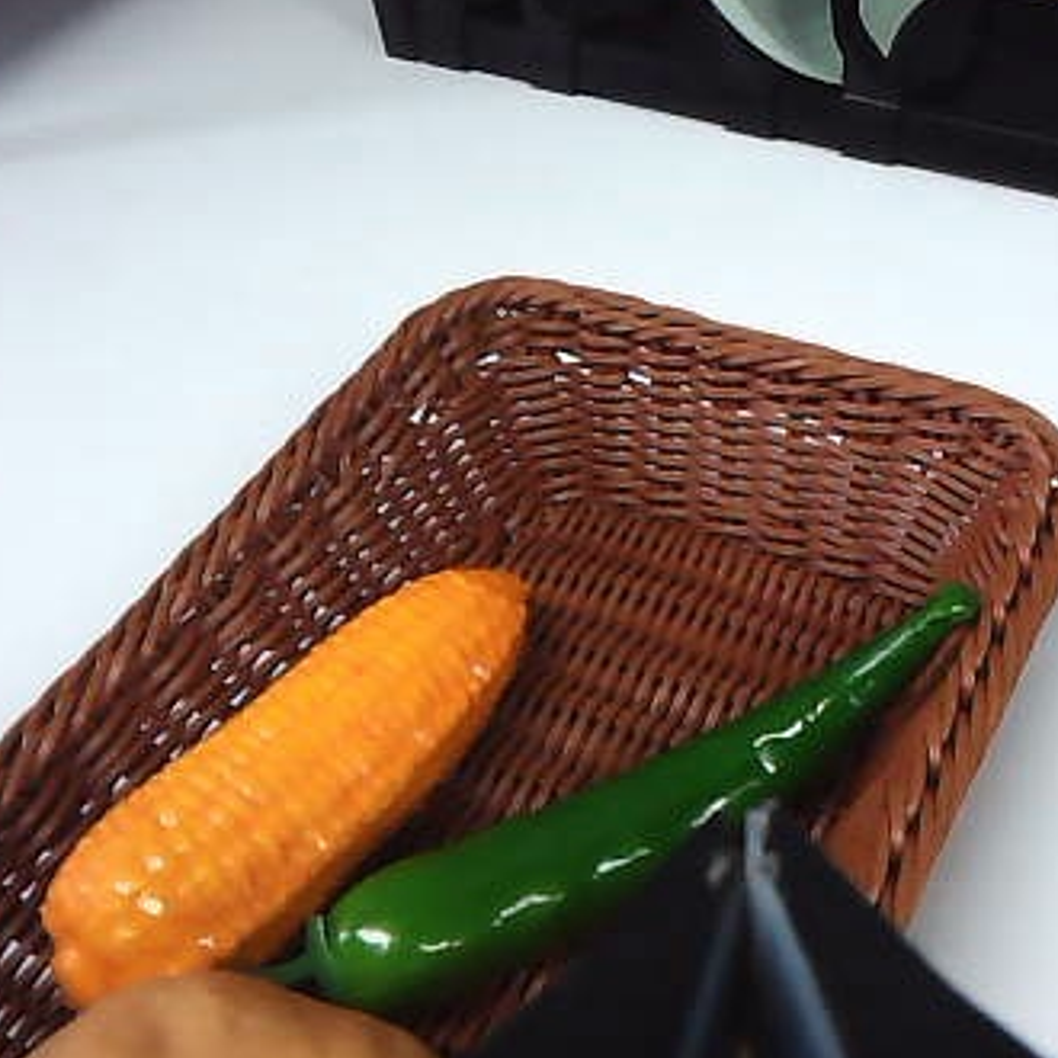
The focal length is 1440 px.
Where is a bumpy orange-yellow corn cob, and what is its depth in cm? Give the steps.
Location: (197, 876)
Opposite edges: (61, 984), (525, 619)
Size in the image = √((525 − 61)² + (984 − 619)²) = 590 px
Actual size ≈ 12.7 cm
Distance = focal length × actual size ÷ size in the image = 1440 × 12.7 ÷ 590 = 31.0 cm
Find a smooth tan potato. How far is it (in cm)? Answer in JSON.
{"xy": [197, 1046], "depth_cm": 25.7}
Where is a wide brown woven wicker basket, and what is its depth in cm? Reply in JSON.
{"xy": [716, 501], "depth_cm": 41.4}
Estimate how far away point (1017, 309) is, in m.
0.498
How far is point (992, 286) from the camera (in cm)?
50.7
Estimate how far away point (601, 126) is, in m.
0.591
